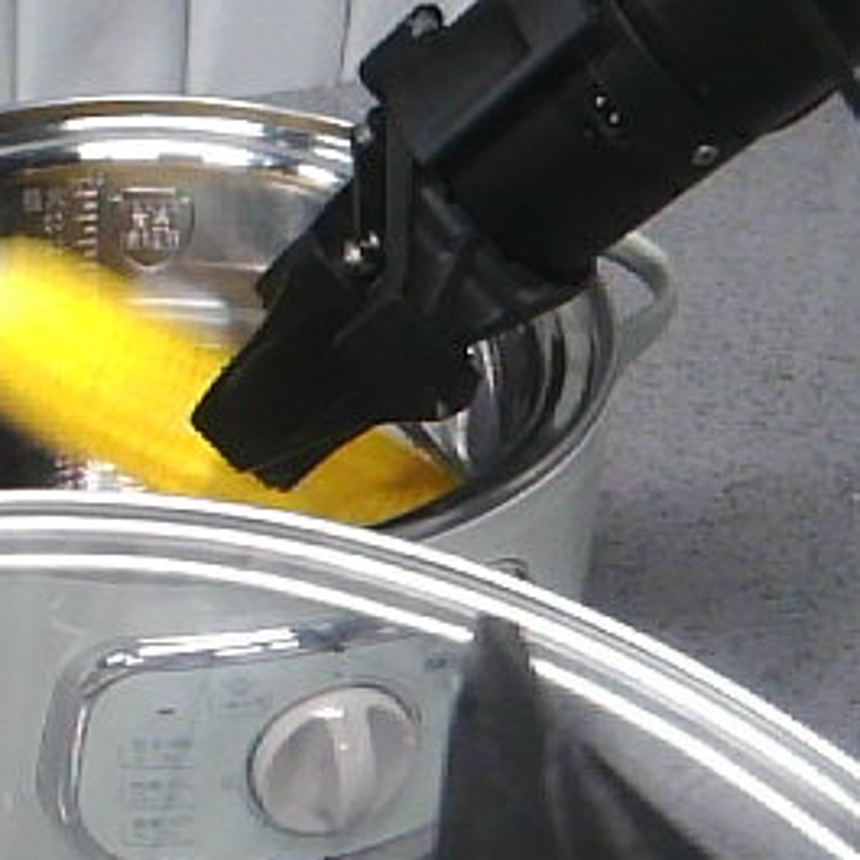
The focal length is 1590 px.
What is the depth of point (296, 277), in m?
0.364
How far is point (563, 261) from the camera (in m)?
0.364
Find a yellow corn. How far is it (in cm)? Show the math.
Pixel: (89, 371)
Endpoints: (113, 463), (187, 333)
Span in pixels = sqrt((187 - 113)^2 + (463 - 333)^2) = 150 px
Real span: about 4.3 cm
Distance from the camera = focal length * real span / span in pixels = 1590 * 4.3 / 150 = 45.6 cm
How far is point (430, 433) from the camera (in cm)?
45.1
